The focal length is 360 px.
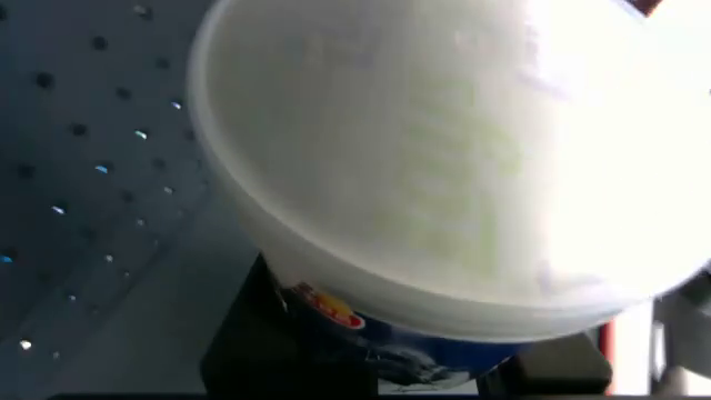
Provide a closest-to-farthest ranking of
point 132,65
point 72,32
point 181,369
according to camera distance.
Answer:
point 72,32 → point 132,65 → point 181,369

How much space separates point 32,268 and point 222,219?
0.356 ft

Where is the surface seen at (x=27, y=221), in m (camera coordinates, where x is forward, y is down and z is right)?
(0.158, 0.006, -0.140)

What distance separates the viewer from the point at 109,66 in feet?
0.53

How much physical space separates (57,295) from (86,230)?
1.39 inches

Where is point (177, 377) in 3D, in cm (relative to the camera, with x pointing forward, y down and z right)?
(20.7, 9.6, -10.0)

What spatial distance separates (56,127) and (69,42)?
0.115ft

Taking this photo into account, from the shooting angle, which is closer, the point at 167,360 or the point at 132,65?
the point at 132,65

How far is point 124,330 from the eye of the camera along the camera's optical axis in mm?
219

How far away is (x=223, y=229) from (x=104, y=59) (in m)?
0.13

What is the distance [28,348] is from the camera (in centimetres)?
18.3

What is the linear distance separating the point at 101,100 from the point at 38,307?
107 millimetres

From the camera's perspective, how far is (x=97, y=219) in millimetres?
192

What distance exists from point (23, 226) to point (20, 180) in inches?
0.88

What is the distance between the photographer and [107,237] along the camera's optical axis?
0.20m

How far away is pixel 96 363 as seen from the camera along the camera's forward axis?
0.21 metres

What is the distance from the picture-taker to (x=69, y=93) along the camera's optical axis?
150 mm

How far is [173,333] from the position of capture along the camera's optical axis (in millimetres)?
219

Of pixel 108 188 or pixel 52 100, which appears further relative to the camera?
pixel 108 188

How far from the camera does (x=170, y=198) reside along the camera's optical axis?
0.774 feet

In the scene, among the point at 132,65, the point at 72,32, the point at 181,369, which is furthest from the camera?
the point at 181,369

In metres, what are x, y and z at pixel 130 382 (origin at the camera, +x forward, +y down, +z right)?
(0.203, 0.098, -0.124)
